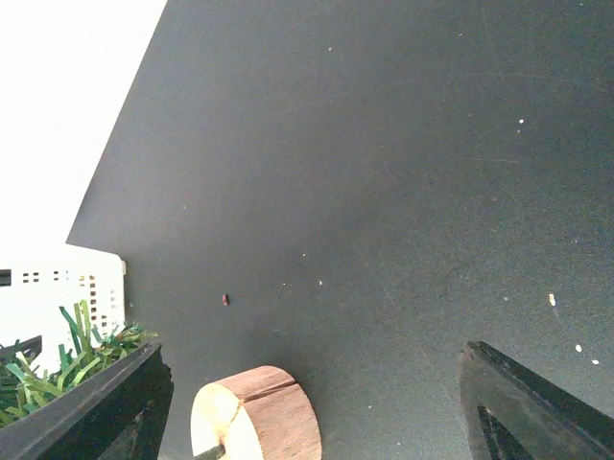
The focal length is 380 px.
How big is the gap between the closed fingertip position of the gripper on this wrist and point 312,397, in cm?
18.8

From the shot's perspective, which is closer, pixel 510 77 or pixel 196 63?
pixel 510 77

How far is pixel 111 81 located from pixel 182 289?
0.31 metres

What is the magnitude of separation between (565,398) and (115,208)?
1.968 feet

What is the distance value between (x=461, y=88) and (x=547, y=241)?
8.5 cm

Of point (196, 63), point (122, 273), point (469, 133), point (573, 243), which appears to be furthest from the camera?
point (122, 273)

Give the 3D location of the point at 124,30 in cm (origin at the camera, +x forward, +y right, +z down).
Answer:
(44.4, -21.4, -24.1)

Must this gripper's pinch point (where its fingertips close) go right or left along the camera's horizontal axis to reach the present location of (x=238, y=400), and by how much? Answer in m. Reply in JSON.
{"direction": "left", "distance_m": 0.045}

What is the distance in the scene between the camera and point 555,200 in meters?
0.16

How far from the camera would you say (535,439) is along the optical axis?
63mm

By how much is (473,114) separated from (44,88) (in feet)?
1.70

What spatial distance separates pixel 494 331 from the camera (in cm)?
17.7

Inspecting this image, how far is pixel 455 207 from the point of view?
0.19 m

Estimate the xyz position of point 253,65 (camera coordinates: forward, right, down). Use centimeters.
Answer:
(31.2, -4.1, -13.8)

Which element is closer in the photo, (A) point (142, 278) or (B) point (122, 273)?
(A) point (142, 278)

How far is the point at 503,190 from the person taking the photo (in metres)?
0.17

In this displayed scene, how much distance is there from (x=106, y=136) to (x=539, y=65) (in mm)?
590

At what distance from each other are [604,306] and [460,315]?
59 mm

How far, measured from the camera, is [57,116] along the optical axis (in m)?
0.52

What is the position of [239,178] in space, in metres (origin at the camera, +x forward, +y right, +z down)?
(0.327, -0.055, -0.046)

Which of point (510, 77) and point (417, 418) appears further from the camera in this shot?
point (417, 418)

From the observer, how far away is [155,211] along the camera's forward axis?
17.88 inches

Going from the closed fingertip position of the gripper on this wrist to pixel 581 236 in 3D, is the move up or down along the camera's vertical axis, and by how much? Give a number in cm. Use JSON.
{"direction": "up", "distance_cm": 3.1}

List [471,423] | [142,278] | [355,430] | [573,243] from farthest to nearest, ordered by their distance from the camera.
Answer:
[142,278], [355,430], [573,243], [471,423]

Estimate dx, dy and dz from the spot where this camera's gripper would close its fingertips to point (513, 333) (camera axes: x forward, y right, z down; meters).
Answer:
(0.075, 0.094, 0.014)

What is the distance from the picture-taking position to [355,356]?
0.776 feet

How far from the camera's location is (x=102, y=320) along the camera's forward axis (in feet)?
1.64
